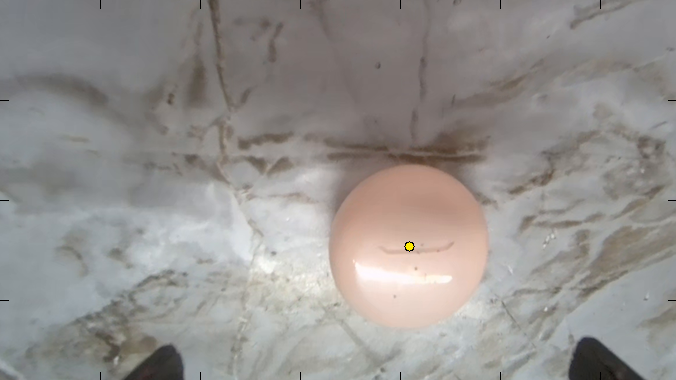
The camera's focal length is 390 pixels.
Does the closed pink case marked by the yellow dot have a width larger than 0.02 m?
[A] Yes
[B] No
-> A
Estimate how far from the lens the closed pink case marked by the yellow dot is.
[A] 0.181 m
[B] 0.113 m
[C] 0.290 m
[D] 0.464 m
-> B
